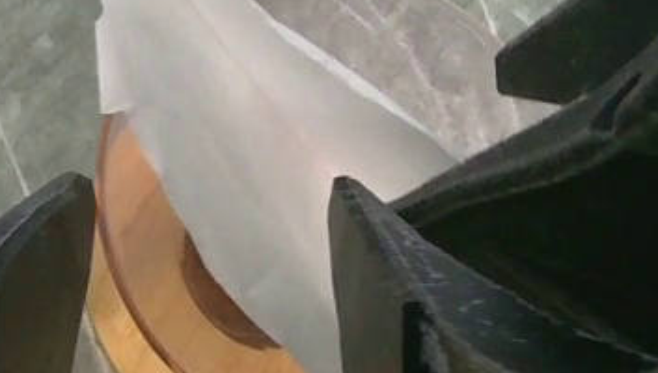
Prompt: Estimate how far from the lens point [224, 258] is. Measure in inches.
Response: About 7 in

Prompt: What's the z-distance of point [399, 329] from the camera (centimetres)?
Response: About 9 cm

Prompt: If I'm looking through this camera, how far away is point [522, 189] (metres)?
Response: About 0.12 m

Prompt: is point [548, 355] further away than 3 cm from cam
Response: Yes

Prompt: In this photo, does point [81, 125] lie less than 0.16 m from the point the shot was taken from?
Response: No

